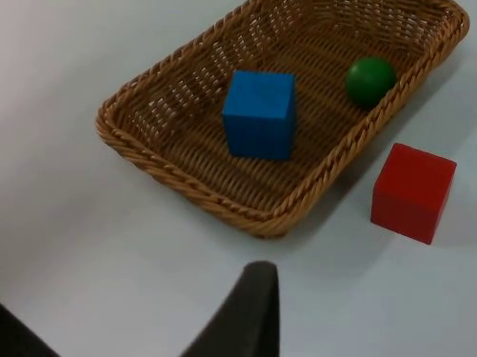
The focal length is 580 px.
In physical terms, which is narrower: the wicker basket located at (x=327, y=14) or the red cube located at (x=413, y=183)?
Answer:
red cube
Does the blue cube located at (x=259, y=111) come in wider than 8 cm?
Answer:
No
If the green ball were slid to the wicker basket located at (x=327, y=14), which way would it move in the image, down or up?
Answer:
up
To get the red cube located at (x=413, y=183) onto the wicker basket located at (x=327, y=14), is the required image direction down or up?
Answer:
up
